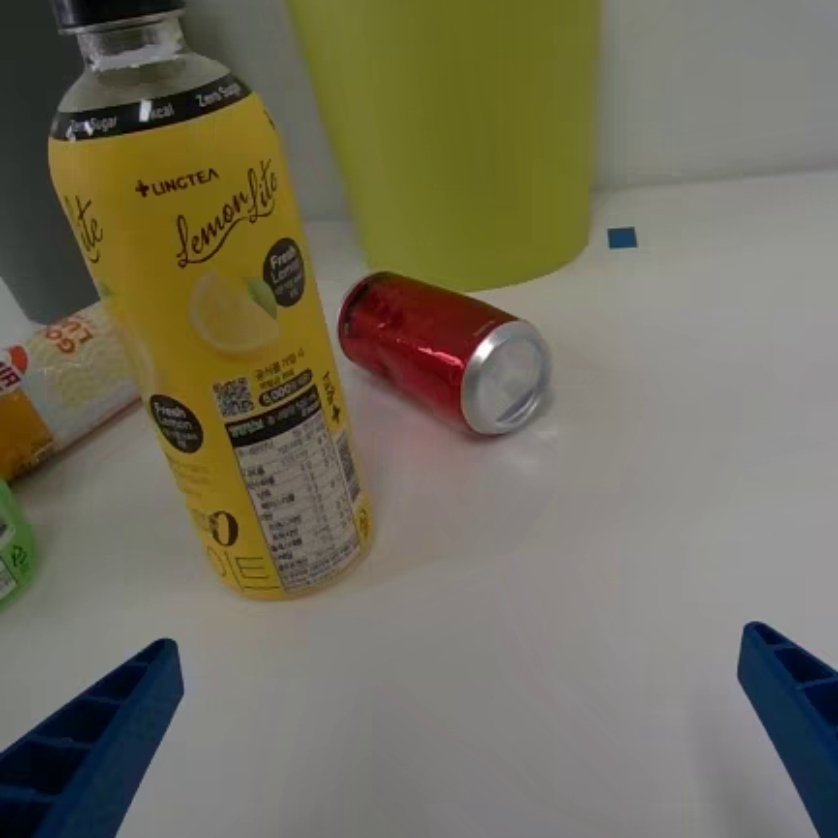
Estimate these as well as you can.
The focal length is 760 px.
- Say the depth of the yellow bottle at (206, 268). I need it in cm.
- Depth: 20.2cm.
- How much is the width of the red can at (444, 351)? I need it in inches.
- roughly 2.2in
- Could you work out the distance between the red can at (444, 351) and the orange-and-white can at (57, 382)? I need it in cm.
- Looks like 18.6cm.
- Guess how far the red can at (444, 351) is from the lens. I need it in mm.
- It's 327mm away.
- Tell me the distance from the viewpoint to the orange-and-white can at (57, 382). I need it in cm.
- It's 35.6cm away.
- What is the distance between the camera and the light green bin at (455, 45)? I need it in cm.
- I'd estimate 39.0cm.
